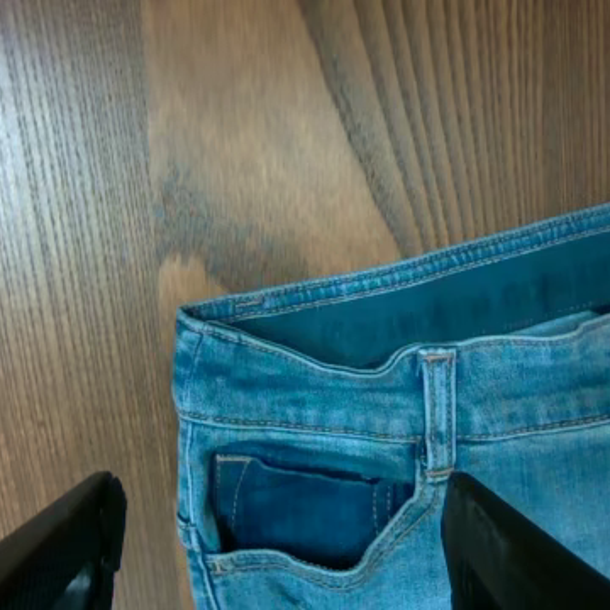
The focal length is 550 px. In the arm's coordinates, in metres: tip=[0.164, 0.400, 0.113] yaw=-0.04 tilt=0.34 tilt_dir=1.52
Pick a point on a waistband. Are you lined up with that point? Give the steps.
Waistband: at (302, 353)
Going straight down, the gripper lands at: (281, 364)
Gap right in the picture ~ 0.008 m
Gap up in the picture ~ 0.003 m
Picture right, in the arm's axes = (cos(yaw), sin(yaw)) = (cos(-0.04), sin(-0.04)) = (0.999, -0.040)
Picture up, in the arm's axes = (-sin(yaw), cos(yaw)) = (0.040, 0.999)
Move = gap right * picture right + gap up * picture up = 0.008 * (0.999, -0.040) + 0.003 * (0.040, 0.999) = (0.008, 0.003) m
Goal = tip + move = (0.164, 0.400) + (0.008, 0.003) = (0.172, 0.403) m
Distance to move = sqrt(0.008**2 + 0.003**2) = 0.009 m
Lined up (within 0.02 m)? 0.009 < 0.02, so yes
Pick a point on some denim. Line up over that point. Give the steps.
Denim: at (475, 358)
Going straight down, the gripper lands at: (281, 364)
Gap right in the picture ~ 0.073 m
Gap up in the picture ~ 0.002 m
Picture right, in the arm's axes = (cos(yaw), sin(yaw)) = (cos(-0.04), sin(-0.04)) = (0.999, -0.040)
Picture up, in the arm's axes = (-sin(yaw), cos(yaw)) = (0.040, 0.999)
Move = gap right * picture right + gap up * picture up = 0.073 * (0.999, -0.040) + 0.002 * (0.040, 0.999) = (0.073, -0.001) m
Goal = tip + move = (0.164, 0.400) + (0.073, -0.001) = (0.237, 0.399) m
Distance to move = sqrt(0.073**2 + (-0.001)**2) = 0.073 m
Lined up before moving (within 0.02 m)? 0.073 >= 0.02, so no
